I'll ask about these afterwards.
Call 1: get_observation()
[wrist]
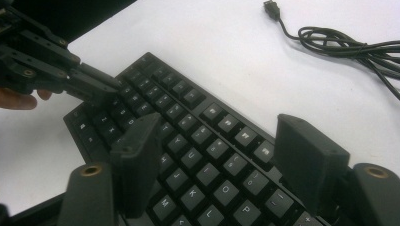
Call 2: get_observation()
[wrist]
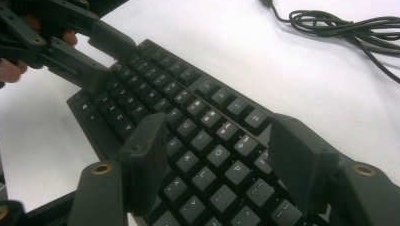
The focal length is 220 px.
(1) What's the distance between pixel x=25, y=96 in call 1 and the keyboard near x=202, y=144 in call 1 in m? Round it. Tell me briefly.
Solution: They're about 0.16 m apart.
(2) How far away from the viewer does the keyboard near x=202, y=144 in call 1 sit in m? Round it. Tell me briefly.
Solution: Approximately 0.17 m.
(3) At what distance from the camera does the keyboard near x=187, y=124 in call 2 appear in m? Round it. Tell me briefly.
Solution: Its depth is about 0.18 m.
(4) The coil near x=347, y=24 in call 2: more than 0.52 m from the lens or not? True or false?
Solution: False.
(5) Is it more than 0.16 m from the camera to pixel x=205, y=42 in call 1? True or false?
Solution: True.
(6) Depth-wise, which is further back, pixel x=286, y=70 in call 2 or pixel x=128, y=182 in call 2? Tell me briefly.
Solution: The more distant is pixel x=286, y=70 in call 2.
